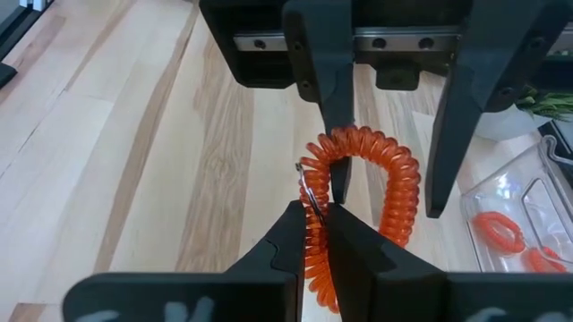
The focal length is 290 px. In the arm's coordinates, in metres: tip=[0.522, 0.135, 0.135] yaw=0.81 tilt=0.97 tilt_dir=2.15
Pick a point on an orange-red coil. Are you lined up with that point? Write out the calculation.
Orange-red coil: at (354, 142)
Where the gripper would land if lowered vertically: (315, 212)
Gap right in the picture ≈ 0.006 m
Gap up in the picture ≈ 0.017 m
Picture right, in the arm's axes = (cos(yaw), sin(yaw)) = (cos(0.81), sin(0.81)) = (0.689, 0.724)
Picture up, in the arm's axes = (-sin(yaw), cos(yaw)) = (-0.724, 0.689)
Move = gap right × picture right + gap up × picture up = 0.006 × (0.689, 0.724) + 0.017 × (-0.724, 0.689) = (-0.008, 0.016) m
New position = tip + move = (0.522, 0.135) + (-0.008, 0.016) = (0.514, 0.151) m
Distance to move = √((-0.008)² + 0.016²) = 0.018 m
Lined up (within 0.02 m)? 0.018 < 0.02, so yes
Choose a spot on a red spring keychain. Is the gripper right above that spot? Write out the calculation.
Red spring keychain: at (490, 220)
Where the gripper would land if lowered vertically: (315, 212)
Gap right in the picture ≈ 0.293 m
Gap up in the picture ≈ 0.087 m (as if seen from straight overhead; perspective puts the point's pixel below the landing spot)
Picture right, in the arm's axes = (cos(yaw), sin(yaw)) = (cos(0.81), sin(0.81)) = (0.689, 0.724)
Picture up, in the arm's axes = (-sin(yaw), cos(yaw)) = (-0.724, 0.689)
Move = gap right × picture right + gap up × picture up = 0.293 × (0.689, 0.724) + 0.087 × (-0.724, 0.689) = (0.139, 0.272) m
New position = tip + move = (0.522, 0.135) + (0.139, 0.272) = (0.661, 0.407) m
Distance to move = √(0.139² + 0.272²) = 0.305 m
Lined up (within 0.02 m)? 0.305 ≥ 0.02, so no
